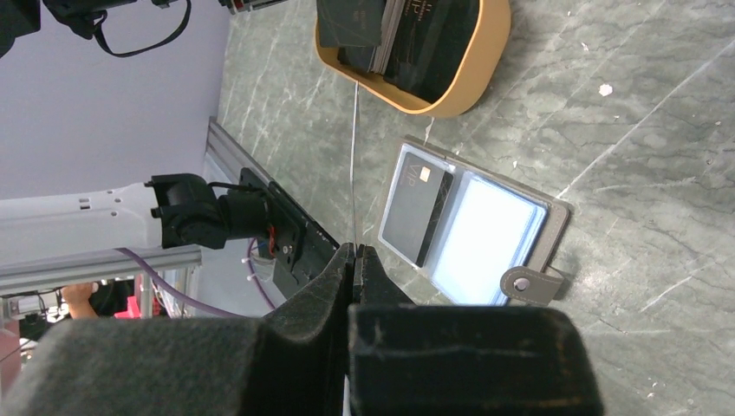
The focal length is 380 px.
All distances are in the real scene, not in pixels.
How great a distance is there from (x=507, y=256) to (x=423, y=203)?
82mm

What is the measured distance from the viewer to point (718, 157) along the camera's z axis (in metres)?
0.18

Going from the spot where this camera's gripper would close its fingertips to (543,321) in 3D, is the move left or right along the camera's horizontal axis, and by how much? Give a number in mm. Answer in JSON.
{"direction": "right", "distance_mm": 21}

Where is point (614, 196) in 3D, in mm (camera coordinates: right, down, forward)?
(139, -6, 215)

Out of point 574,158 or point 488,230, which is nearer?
point 574,158

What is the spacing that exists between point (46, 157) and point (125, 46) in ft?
0.71

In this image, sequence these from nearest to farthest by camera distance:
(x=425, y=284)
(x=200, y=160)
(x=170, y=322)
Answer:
(x=170, y=322) → (x=425, y=284) → (x=200, y=160)

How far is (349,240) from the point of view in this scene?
410 millimetres

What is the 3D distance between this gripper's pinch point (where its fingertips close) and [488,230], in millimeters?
147

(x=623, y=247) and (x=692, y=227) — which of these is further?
(x=623, y=247)

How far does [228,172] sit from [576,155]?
0.58 m

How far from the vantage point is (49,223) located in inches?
14.39

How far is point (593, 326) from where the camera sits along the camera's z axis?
226 millimetres

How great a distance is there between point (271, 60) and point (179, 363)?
55.8 cm

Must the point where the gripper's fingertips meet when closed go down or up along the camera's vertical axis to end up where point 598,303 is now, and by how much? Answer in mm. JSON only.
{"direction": "down", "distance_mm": 40}

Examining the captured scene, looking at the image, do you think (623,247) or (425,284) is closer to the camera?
(623,247)

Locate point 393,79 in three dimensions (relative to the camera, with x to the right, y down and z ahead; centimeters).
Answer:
(1.7, -11.2, 33.0)

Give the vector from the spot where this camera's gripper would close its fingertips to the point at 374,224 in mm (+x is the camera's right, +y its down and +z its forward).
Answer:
(5, -1, 228)

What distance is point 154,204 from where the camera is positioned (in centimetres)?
42.1

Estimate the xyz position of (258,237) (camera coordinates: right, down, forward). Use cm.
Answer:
(-16.1, 4.3, 52.5)

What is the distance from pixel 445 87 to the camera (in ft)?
0.96

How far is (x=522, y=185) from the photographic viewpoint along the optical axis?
25.9 centimetres

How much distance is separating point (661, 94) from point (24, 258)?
0.54 metres

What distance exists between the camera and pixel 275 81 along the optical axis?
0.52m

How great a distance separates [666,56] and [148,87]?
2.306ft

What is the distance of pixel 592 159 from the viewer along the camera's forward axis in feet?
0.73

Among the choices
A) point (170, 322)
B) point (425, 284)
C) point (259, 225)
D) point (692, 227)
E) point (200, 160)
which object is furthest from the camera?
point (200, 160)
